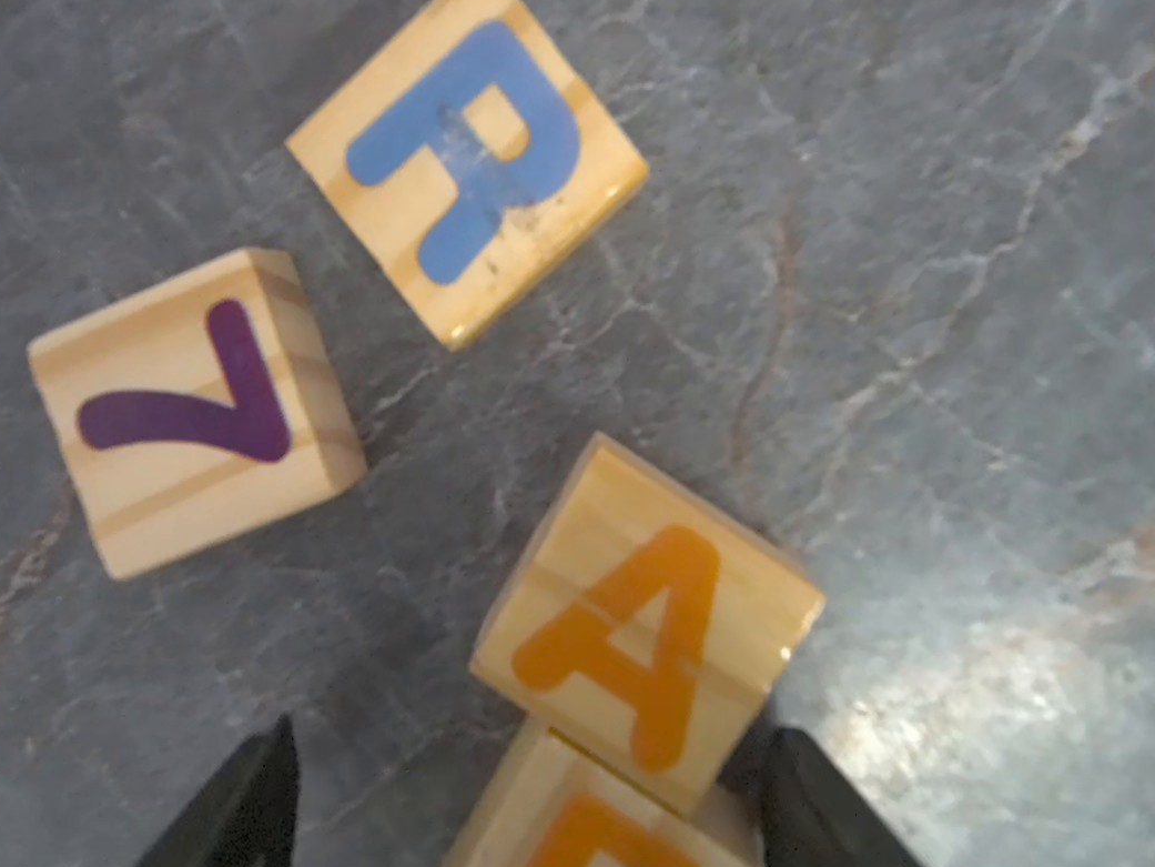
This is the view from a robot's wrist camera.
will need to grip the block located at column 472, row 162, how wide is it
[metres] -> About 0.029m across.
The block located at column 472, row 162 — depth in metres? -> Close to 0.083m.
